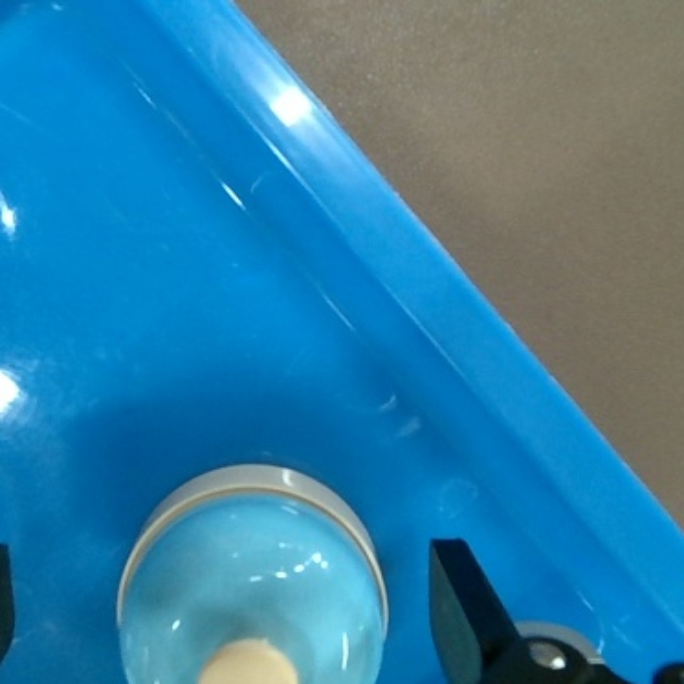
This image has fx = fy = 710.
How far would the fingers have to move in a straight line to touch the blue bell near (253, 598) in metres? Round it. Tell me briefly.

Roughly 0.02 m.

